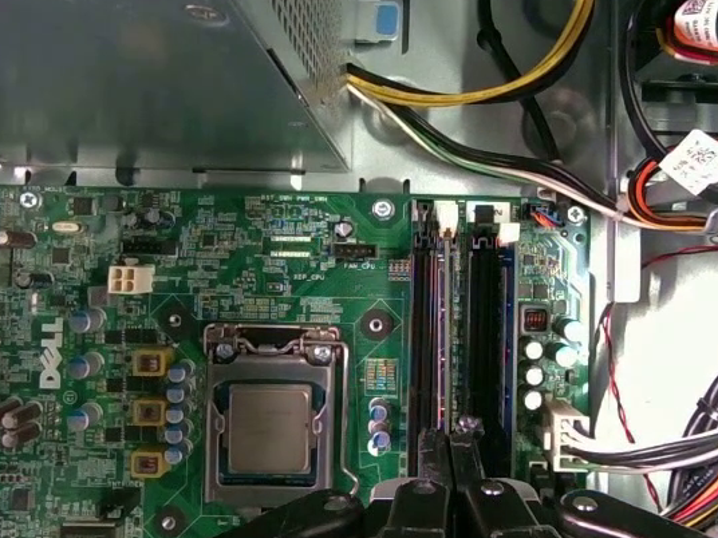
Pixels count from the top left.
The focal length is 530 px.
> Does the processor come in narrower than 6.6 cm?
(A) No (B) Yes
(B) Yes
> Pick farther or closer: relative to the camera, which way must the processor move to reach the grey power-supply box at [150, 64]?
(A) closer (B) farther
(A) closer
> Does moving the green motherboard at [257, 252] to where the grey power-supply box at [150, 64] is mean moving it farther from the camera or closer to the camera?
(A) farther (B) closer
(B) closer
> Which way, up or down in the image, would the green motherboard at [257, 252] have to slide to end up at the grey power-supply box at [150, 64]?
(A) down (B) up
(B) up
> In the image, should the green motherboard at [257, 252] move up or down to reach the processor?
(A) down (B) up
(A) down
